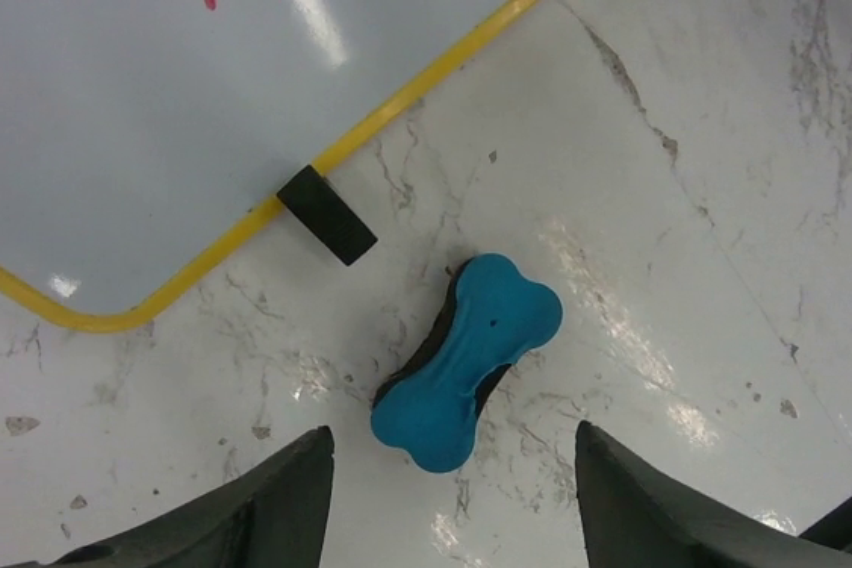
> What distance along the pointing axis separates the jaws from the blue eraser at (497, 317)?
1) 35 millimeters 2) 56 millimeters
2
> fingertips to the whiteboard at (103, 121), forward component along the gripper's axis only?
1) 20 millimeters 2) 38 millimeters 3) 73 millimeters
3
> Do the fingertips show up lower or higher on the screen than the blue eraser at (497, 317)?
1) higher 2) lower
2
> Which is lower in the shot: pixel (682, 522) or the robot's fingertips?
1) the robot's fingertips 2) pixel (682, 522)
2
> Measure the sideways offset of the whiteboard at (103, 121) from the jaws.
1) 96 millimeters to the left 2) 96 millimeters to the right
1
